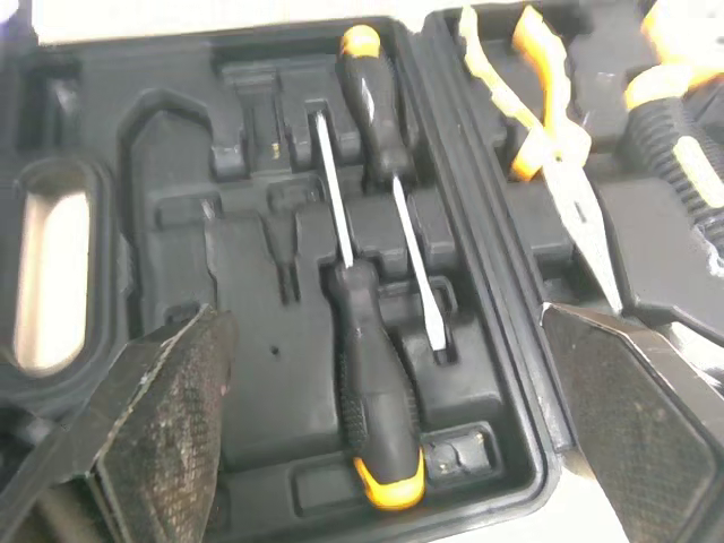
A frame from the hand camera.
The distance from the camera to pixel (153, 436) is 6.1 cm.
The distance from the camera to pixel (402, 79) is 21.2 cm.
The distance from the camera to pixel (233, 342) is 10.4 cm.
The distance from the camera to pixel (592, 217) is 18.3 cm.
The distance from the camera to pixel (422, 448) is 15.8 cm.
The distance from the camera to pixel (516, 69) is 21.9 cm.
